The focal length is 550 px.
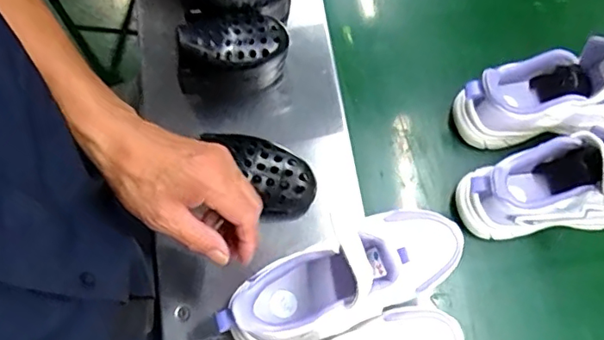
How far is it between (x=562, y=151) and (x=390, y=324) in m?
0.261

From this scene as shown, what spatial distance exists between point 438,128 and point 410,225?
0.171m

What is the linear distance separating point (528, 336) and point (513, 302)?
0.039 metres

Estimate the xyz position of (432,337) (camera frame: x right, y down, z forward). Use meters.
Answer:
(0.128, 0.165, 0.541)

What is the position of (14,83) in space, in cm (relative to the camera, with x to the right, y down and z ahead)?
(-17.0, -5.1, 33.1)

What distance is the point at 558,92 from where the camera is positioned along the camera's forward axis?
22.99 inches

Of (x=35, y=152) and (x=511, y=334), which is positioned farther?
(x=511, y=334)

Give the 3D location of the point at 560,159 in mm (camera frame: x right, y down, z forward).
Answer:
(281, -11, 595)

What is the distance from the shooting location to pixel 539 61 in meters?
0.608

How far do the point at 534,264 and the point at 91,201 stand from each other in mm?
476

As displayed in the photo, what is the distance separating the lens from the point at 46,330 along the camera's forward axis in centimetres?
33.4

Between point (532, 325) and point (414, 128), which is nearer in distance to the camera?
point (532, 325)

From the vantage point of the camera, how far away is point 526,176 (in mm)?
630

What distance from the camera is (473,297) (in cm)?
62.4

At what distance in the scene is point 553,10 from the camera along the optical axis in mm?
707

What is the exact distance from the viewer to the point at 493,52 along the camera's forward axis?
2.306 feet

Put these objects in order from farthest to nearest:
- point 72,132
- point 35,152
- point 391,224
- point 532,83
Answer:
point 532,83, point 391,224, point 72,132, point 35,152

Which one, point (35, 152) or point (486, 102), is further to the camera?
point (486, 102)

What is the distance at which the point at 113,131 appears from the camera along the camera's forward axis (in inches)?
16.14

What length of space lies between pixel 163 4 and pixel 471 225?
0.483 metres

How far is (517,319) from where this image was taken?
61.5cm

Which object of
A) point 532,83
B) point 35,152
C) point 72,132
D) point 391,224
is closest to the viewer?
point 35,152

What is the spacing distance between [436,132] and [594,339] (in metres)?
0.292
